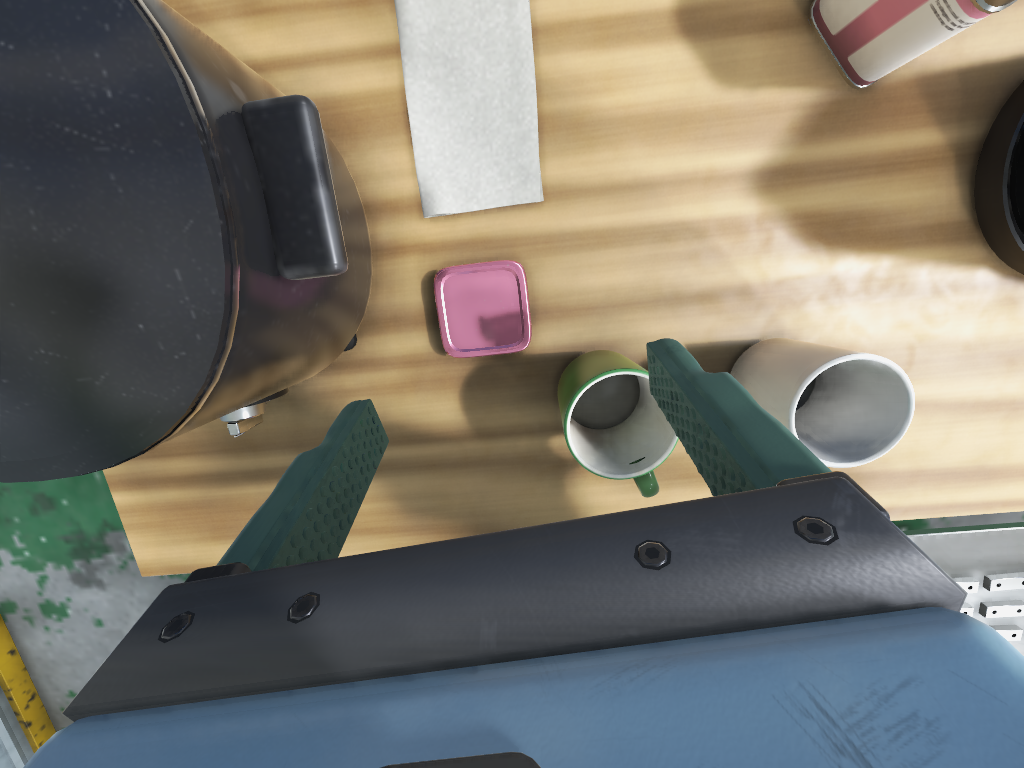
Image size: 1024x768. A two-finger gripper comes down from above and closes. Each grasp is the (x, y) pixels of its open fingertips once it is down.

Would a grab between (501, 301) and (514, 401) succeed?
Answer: No

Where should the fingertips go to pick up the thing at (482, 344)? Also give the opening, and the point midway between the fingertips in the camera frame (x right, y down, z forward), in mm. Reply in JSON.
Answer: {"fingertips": [[432, 315], [536, 303]], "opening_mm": 90, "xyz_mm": [-24, -64, 359]}

